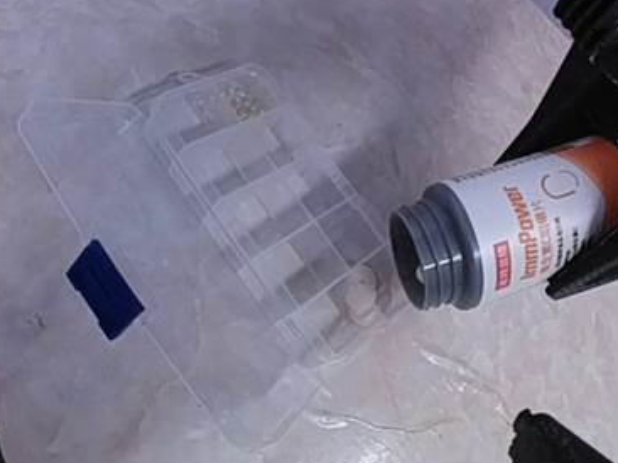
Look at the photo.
(1) If the bottle located at column 517, row 227 were turned to face away from the pills located at column 230, row 102, which way would it face in the image, left or right?
Solution: Right.
(2) Suppose a laser rangefinder on the camera measures both. Which reflection returns sooner, the pills located at column 230, row 102 or the bottle located at column 517, row 227?
Solution: The bottle.
(3) With two side-by-side cameras at this spot, which would have the bigger pixel offset between views: the pills located at column 230, row 102 or the bottle located at column 517, row 227?
Solution: The bottle.
(4) In a Cartesian frame with y pointing up over the image, would subtracting the y of the pills located at column 230, row 102 from the y of the bottle located at column 517, row 227 give a negative or positive number?
Solution: Negative.
(5) If tape were laid horizontally from the left edge of the picture, which would it reach only using more tape, the pills located at column 230, row 102 or the bottle located at column 517, row 227?
Solution: The bottle.
